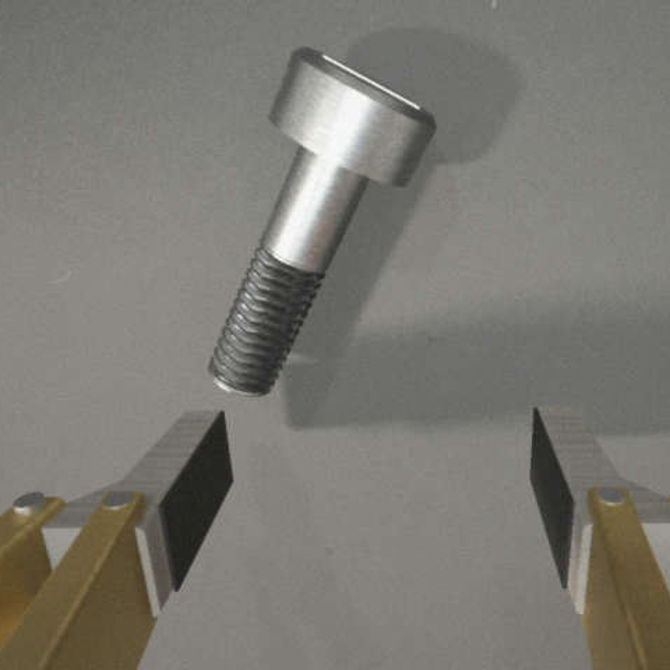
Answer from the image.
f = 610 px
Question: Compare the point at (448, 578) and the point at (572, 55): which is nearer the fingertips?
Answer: the point at (448, 578)

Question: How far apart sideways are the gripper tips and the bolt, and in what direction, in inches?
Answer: left: 0.4 inches

